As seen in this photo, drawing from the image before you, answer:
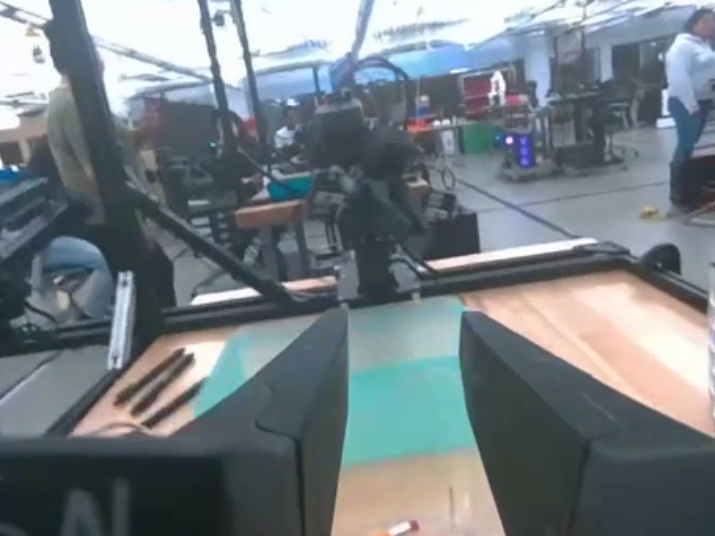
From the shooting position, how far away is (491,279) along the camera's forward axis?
77.6 cm

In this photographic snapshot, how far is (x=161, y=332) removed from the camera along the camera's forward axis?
791mm

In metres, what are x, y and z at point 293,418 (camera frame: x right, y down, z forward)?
(-0.008, 0.019, 0.066)

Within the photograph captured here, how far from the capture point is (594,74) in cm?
450.3

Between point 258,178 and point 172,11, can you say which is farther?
point 172,11

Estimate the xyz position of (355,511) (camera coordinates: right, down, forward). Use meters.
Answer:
(-0.001, 0.177, 0.370)

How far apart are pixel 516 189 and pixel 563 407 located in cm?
460.4

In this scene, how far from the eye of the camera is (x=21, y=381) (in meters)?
0.699

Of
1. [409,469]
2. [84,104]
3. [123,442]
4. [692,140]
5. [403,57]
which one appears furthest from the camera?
[403,57]

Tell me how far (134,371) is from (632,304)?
2.151 feet

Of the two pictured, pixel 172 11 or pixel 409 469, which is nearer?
pixel 409 469

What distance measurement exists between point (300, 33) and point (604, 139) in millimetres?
2861

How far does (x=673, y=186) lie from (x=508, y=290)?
3.644m

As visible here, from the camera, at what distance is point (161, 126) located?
2989 mm

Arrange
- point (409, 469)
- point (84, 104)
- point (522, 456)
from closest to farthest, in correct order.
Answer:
1. point (522, 456)
2. point (409, 469)
3. point (84, 104)

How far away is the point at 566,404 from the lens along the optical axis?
0.065 metres

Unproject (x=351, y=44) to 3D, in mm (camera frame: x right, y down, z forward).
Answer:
(-53, -1889, 4274)

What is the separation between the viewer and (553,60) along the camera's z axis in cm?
450.2

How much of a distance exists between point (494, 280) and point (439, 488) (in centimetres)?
44.6

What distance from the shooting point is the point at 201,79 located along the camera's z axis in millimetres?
3873

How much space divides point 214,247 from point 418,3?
14.187 ft

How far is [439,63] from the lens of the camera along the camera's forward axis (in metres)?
4.504

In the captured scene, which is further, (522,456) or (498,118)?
(498,118)
